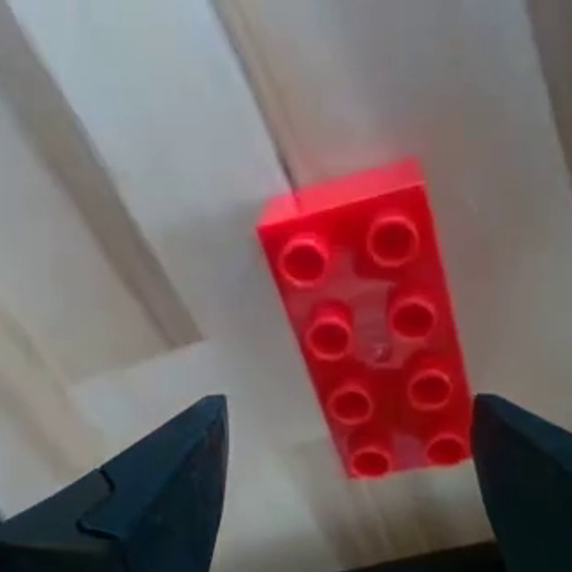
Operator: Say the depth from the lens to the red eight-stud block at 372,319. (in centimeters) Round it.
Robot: Approximately 11 centimeters.
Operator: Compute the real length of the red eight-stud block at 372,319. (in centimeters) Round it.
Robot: Approximately 6 centimeters.
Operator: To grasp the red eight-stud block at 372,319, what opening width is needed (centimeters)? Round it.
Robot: Approximately 3 centimeters.
